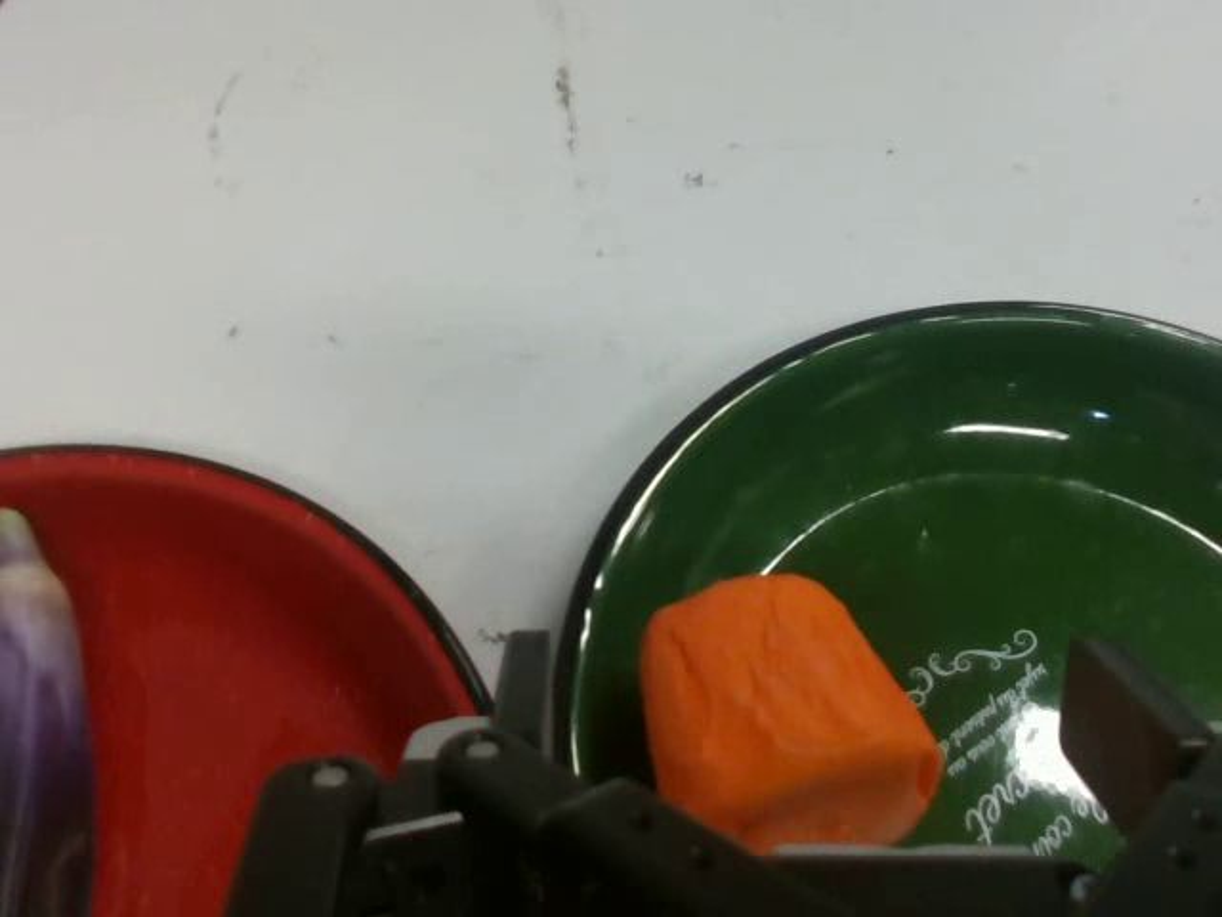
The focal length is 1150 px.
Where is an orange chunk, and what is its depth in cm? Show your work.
Pixel: (785, 719)
Endpoints: (645, 721), (915, 704)
Size in pixels = sqrt((915 - 645)^2 + (721 - 704)^2) = 271 px
Physical size ≈ 5.4 cm
Distance from the camera = focal length * physical size / size in pixels = 1150 * 5.4 / 271 = 22.9 cm
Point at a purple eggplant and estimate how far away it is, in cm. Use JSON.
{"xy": [37, 707], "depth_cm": 25.2}
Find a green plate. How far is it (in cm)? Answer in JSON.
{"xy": [1072, 440], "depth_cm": 29.8}
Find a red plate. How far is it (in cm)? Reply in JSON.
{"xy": [230, 633], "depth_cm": 28.7}
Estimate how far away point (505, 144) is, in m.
0.369
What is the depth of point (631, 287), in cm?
34.0
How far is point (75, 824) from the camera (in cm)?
25.5
